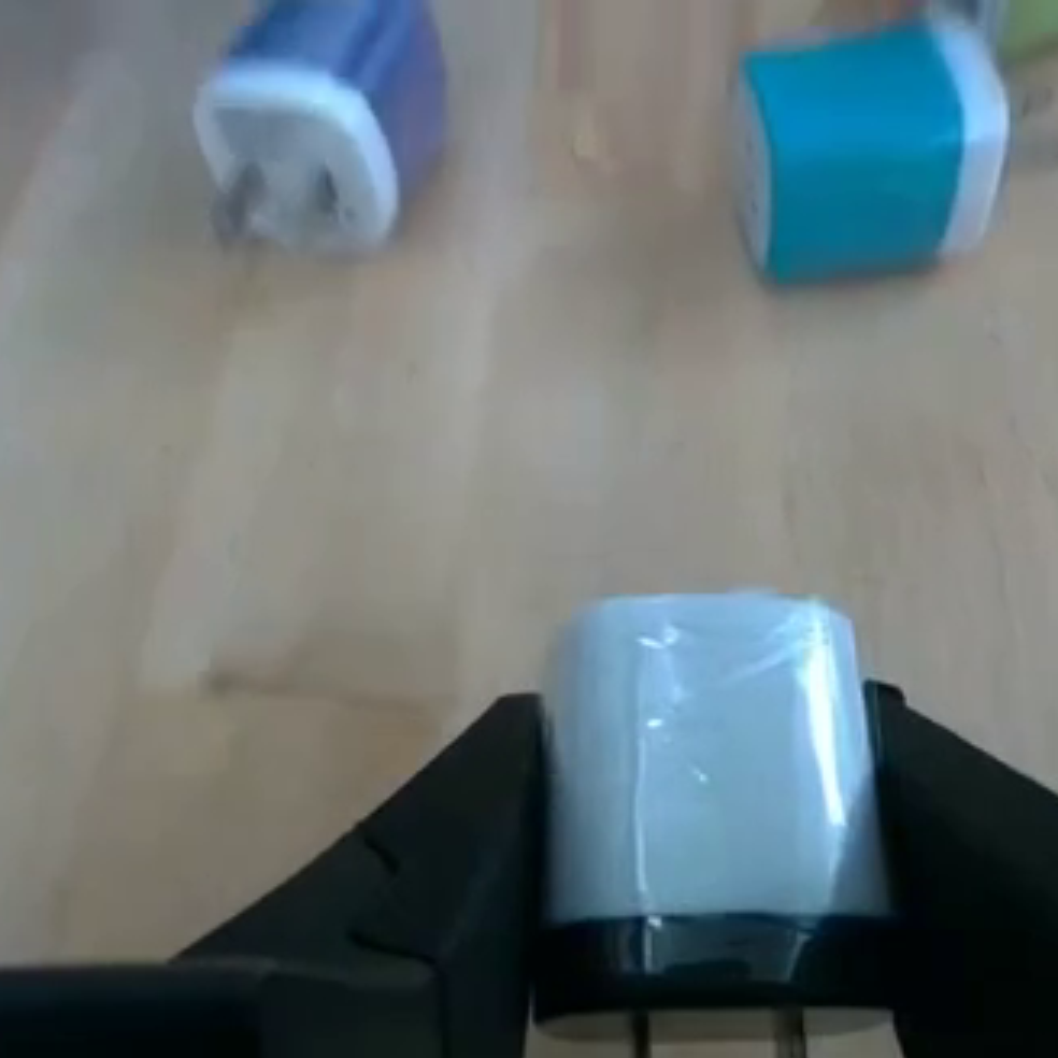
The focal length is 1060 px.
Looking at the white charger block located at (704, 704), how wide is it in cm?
2.8 cm
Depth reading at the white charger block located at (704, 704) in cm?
8.7 cm
